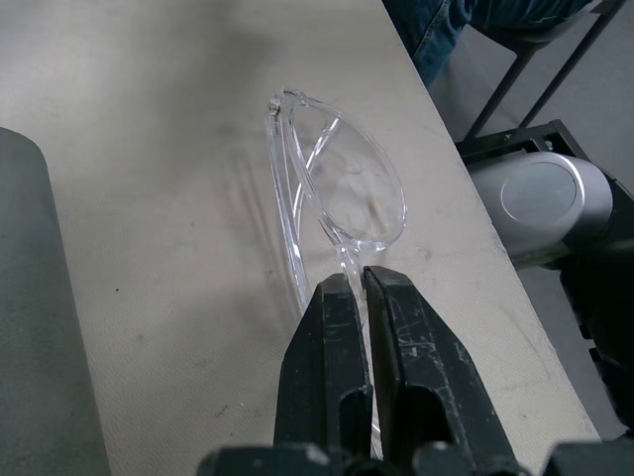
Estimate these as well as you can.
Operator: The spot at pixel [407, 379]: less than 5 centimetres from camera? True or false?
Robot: false
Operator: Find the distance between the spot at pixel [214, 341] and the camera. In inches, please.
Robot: 4.7 inches
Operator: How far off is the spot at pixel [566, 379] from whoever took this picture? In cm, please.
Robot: 13.2 centimetres
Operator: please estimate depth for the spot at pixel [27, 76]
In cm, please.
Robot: 14.7 centimetres
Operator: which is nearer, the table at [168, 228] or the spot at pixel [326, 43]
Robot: the table at [168, 228]
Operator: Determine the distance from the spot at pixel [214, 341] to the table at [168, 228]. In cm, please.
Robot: 4.2 centimetres
